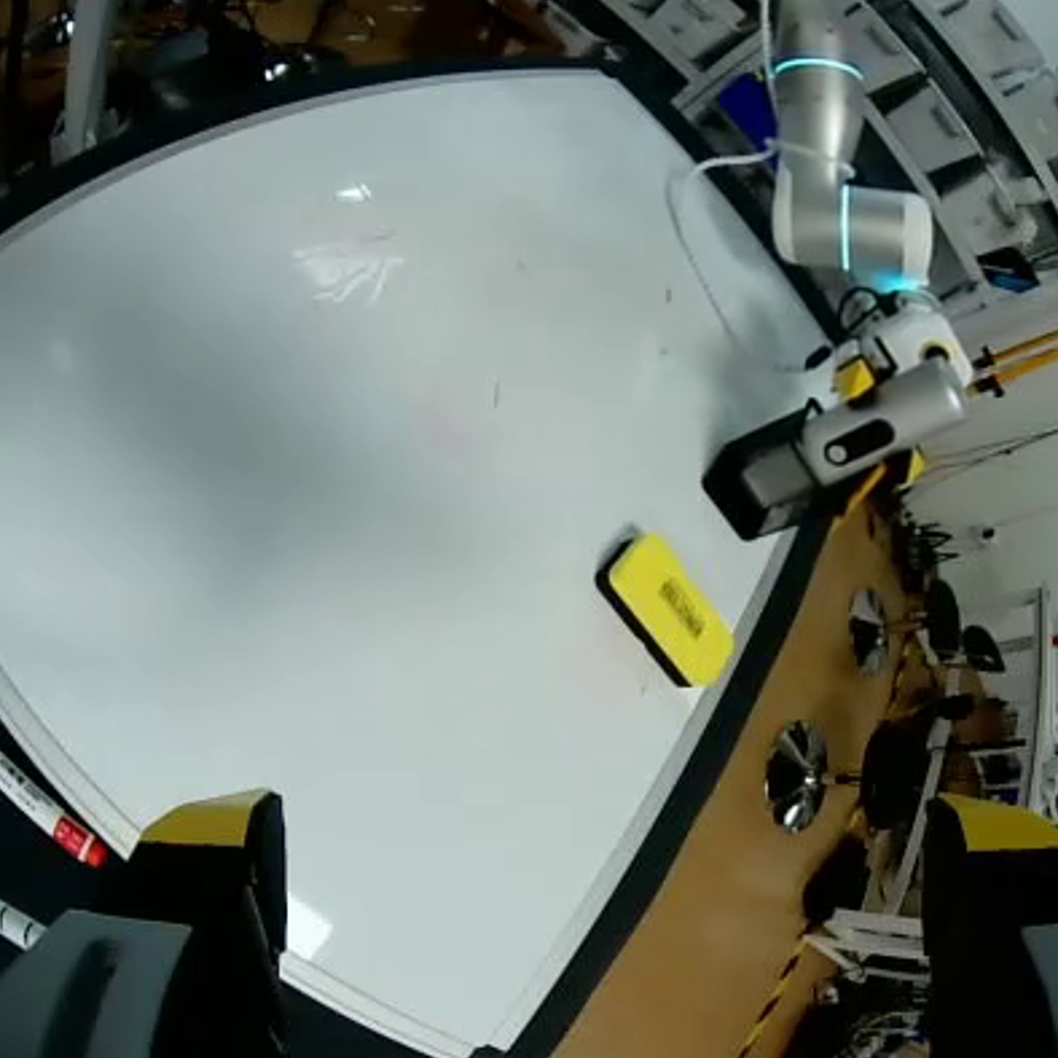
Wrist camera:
the eraser located at (669,610) longest visible dimension:
0.12 meters
